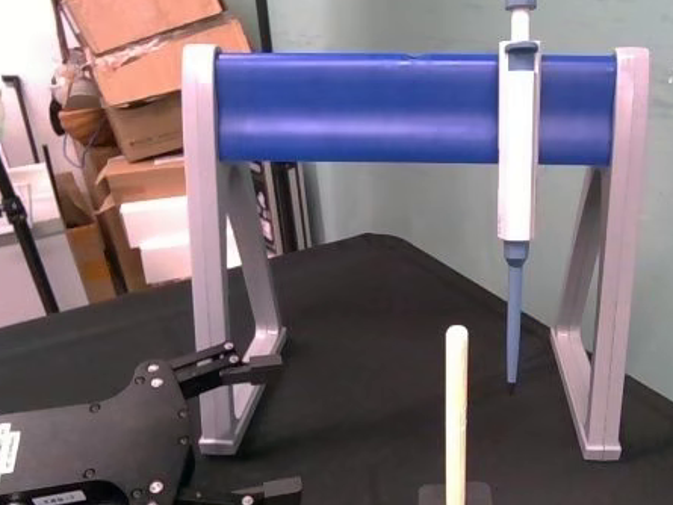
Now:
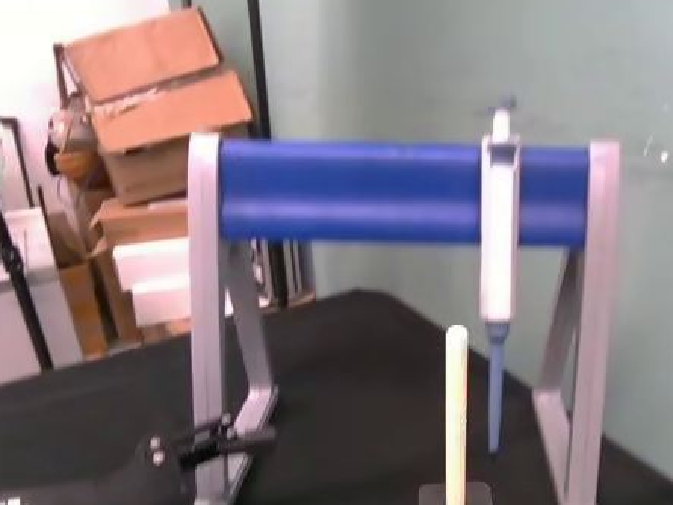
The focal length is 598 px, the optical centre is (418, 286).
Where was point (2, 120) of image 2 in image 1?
[4, 78]
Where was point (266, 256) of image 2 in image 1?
[275, 209]
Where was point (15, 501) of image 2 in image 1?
[6, 425]
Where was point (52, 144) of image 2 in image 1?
[55, 101]
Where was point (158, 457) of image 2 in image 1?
[156, 382]
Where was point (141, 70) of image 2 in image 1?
[142, 19]
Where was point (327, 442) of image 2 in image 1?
[337, 381]
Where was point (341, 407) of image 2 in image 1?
[351, 347]
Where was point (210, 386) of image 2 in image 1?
[213, 315]
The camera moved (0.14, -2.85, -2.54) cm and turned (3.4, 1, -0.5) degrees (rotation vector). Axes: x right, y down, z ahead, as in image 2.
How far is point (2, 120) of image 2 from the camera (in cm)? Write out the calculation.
Match in image 1: (4, 78)
Lens distortion: small
Without the rotation = (4, 78) rotated by (-3.4, -1, 0.5) degrees = (-2, 111)
Disparity in y = 111 - 120 = -9 px, too small to triangulate
Estimated depth ≈ 207.8 cm
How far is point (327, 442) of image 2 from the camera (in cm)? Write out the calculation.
Match in image 1: (337, 381)
Lens distortion: small
Without the rotation = (337, 381) rotated by (-3.4, -1, 0.5) degrees = (324, 417)
Disparity in y = 417 - 442 = -25 px
Pixels from centre = 417 - 286 = 131 px
Depth = (focal length × move down - pixels from centre × move ahead) / disparity = (598 × (-2.85) - 131 × (-2.54)) / (-25) = (-1704.3 - (-332.74)) / (-25) = -1371.56 / (-25) = 54.9 cm
